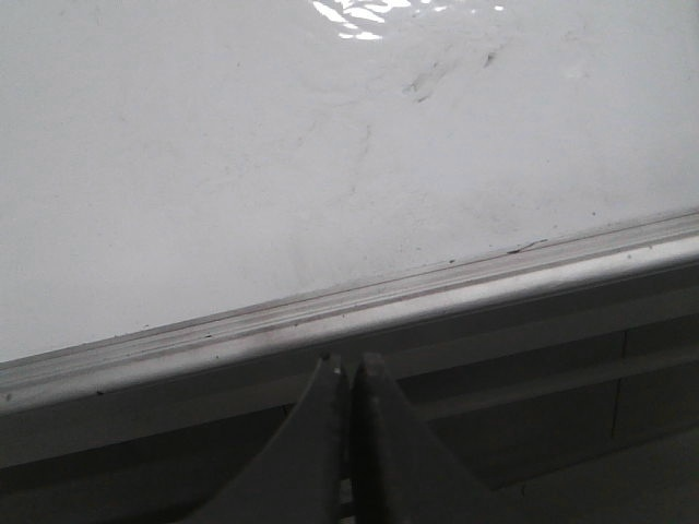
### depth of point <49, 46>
Depth: 20.4 cm.

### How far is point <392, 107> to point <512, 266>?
Straight line: 7.3 cm.

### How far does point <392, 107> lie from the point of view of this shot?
I'd estimate 20.1 cm.

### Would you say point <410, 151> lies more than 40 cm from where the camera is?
Nope.

